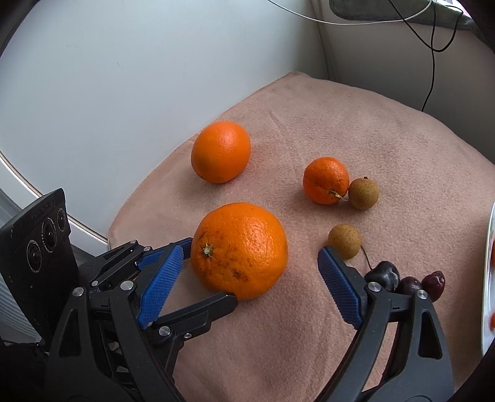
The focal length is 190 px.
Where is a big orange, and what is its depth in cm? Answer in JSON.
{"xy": [238, 250], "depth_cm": 10.9}
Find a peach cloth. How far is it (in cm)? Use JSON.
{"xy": [355, 123], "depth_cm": 19.8}
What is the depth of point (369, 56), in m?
0.259
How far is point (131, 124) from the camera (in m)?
0.209
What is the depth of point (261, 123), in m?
0.258
